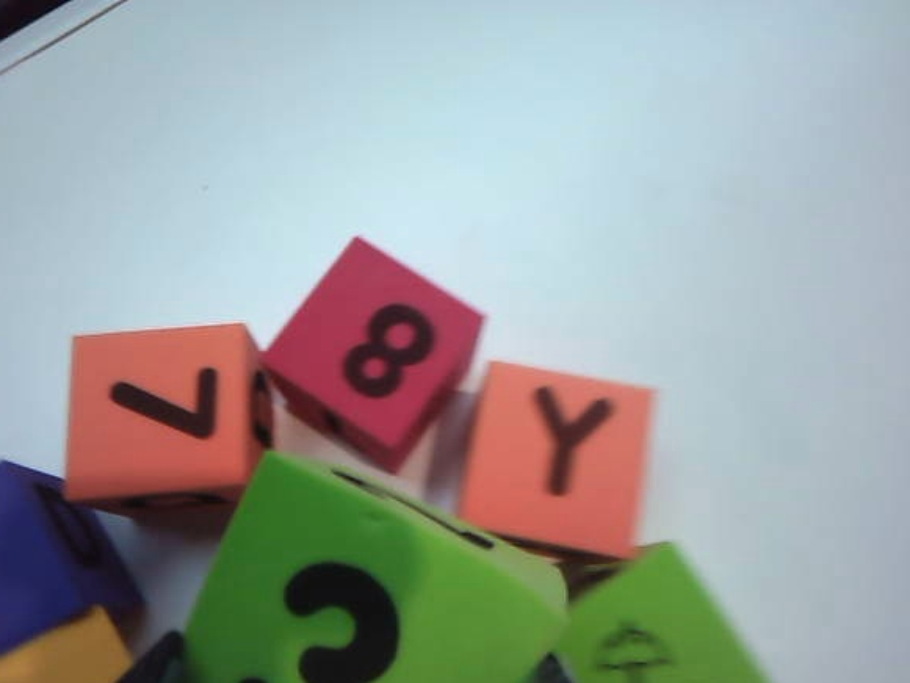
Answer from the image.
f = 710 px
Let me know whether the orange block @ x=556, y=455 exceeds 10 cm in width. Answer yes or no.

no

which one closer to camera, the orange block @ x=556, y=455 or the lime-green block @ x=362, y=622?

lime-green block

the depth at the purple cube @ x=7, y=560? Report lengths in centimeters. Number only.

19.5

